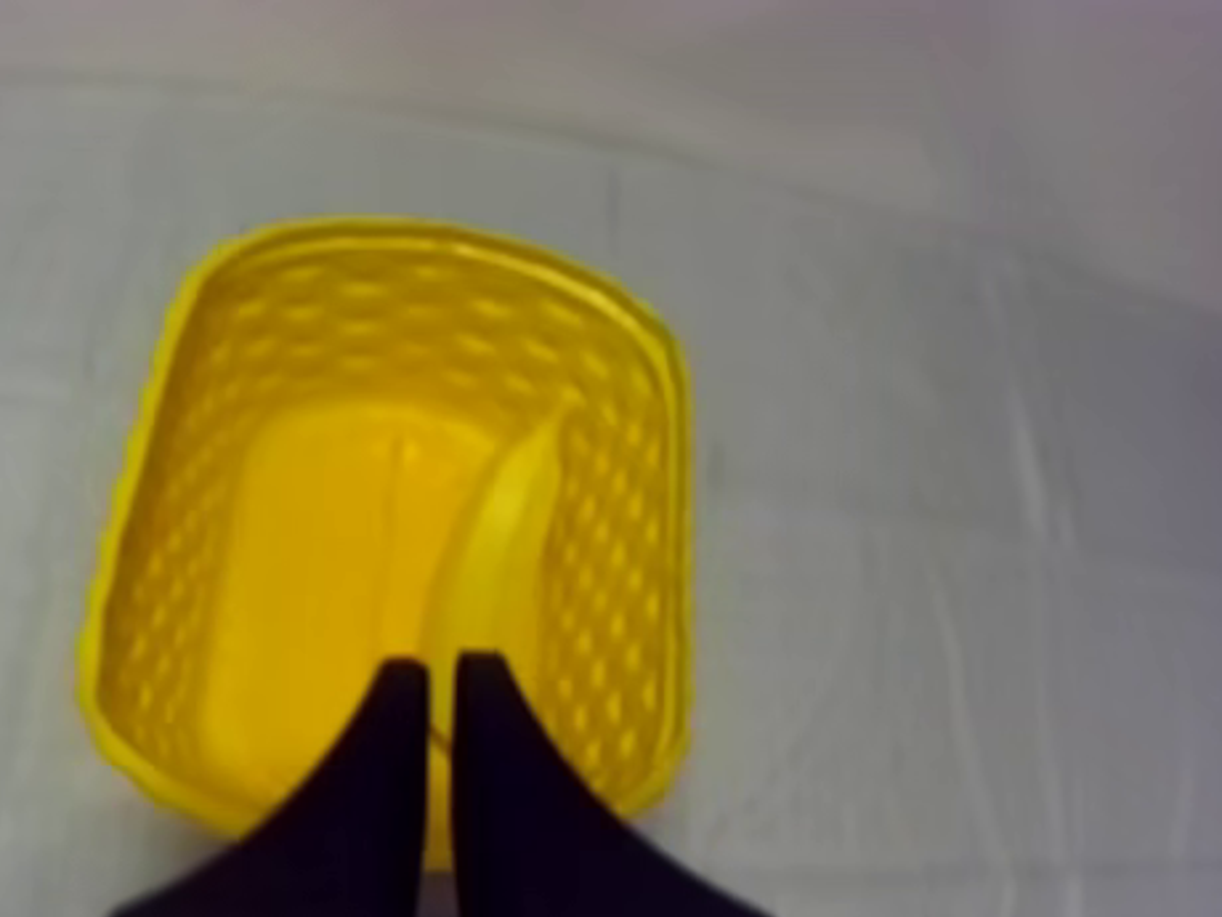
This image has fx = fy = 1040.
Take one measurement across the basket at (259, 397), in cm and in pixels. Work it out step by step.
True size ≈ 18.2 cm
Edges: (116, 490), (689, 592)
Size in pixels = sqrt((689 - 116)^2 + (592 - 490)^2) = 582 px
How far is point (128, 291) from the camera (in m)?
0.450
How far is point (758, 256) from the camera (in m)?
0.523
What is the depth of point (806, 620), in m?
0.439
